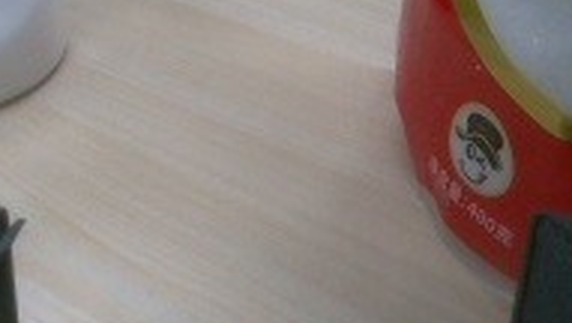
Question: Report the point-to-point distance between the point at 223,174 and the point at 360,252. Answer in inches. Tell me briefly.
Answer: They're about 2.0 inches apart.

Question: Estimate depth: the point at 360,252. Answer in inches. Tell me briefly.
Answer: The camera is 7.3 inches from the point at 360,252.

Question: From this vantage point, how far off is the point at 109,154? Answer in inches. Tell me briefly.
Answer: 8.4 inches from the camera.

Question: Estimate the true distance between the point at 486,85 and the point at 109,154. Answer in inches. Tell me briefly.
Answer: approx 4.7 inches

